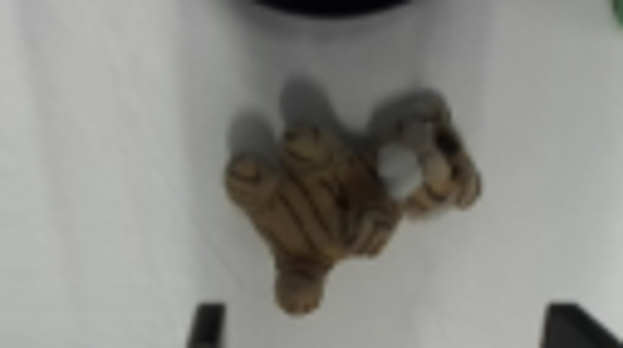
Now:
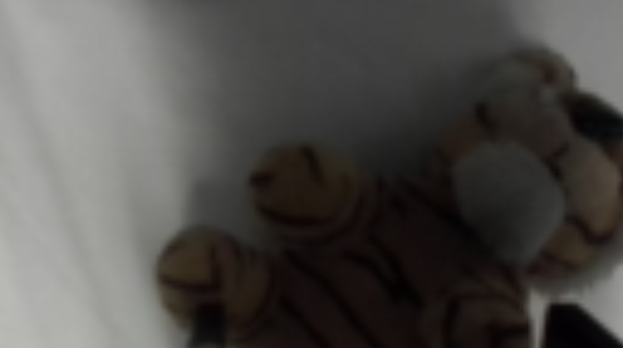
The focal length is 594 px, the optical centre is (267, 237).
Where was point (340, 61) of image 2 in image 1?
[333, 78]
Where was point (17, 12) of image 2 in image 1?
[168, 10]
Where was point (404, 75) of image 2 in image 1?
[364, 94]
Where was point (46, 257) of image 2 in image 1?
[148, 146]
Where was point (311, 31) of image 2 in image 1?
[322, 60]
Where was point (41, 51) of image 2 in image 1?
[176, 34]
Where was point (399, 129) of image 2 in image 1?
[355, 121]
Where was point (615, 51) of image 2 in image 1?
[470, 107]
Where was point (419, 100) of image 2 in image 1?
[368, 108]
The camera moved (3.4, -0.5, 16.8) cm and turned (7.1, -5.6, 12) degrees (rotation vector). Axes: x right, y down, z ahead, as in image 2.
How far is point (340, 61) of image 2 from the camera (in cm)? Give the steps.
In image 1: (333, 78)
Lens distortion: small
With the camera's turn undone = (333, 78) rotated by (-7.1, 5.6, -12) degrees = (363, 137)
Shift in y = 137 - 61 = 76 px
Pixels from centre = 137 - 237 = -100 px
Depth = (focal length * move down - pixels from centre * move ahead) / shift = (594 * (-0.5) - (-100) * 16.8) / 76 = (-297 - (-1680)) / 76 = 1383 / 76 = 18.2 cm
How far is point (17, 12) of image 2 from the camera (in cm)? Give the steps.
In image 1: (168, 10)
Lens distortion: small
With the camera's turn undone = (168, 10) rotated by (-7.1, 5.6, -12) degrees = (194, 111)
Shift in x = 194 - 17 = 177 px
Pixels from centre = 194 - 267 = -73 px
Depth = (focal length * move right - pixels from centre * move ahead) / shift = (594 * 3.4 - (-73) * 16.8) / 177 = (2019.6 - (-1226.4)) / 177 = 3246 / 177 = 18.3 cm
